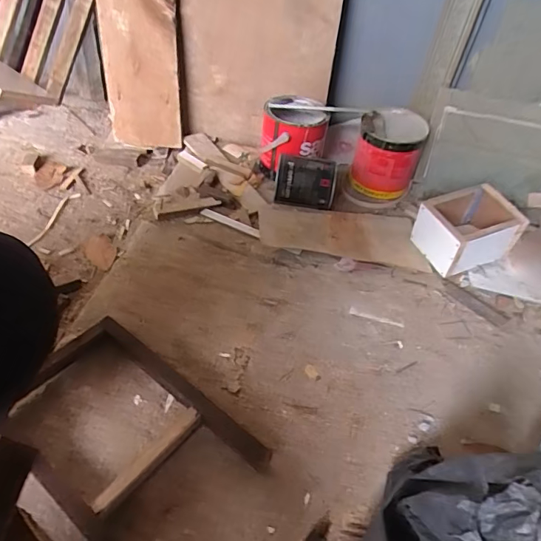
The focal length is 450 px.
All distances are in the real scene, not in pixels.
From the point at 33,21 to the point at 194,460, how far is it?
3.618 ft

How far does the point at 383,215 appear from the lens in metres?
1.009

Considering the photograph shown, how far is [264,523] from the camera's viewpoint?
54.8 centimetres

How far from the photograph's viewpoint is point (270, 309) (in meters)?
0.792

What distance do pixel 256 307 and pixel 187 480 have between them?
1.026 ft

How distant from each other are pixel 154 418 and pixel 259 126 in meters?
0.775

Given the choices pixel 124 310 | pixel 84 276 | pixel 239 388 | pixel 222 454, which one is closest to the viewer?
pixel 222 454

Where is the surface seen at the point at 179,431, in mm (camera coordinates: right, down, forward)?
(-122, 216, 596)

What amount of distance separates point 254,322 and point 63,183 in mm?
608

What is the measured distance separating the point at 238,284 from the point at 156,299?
15.0cm

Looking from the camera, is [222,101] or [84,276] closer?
[84,276]

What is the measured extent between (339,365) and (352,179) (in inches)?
20.48

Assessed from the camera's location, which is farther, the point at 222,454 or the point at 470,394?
the point at 470,394

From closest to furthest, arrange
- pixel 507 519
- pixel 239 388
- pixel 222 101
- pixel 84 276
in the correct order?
1. pixel 507 519
2. pixel 239 388
3. pixel 84 276
4. pixel 222 101

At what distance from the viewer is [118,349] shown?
26.68 inches

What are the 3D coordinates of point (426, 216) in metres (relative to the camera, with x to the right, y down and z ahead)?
(0.303, -0.105, 0.871)

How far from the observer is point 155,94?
1.099m

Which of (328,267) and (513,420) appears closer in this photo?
(513,420)

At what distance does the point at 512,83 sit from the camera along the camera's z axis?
1.090 m

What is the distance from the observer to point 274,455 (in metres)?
0.604

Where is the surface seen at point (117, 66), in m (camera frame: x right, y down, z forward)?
(-0.366, -0.489, 1.068)

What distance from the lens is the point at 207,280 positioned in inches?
32.59

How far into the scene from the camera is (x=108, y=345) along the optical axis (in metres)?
0.678
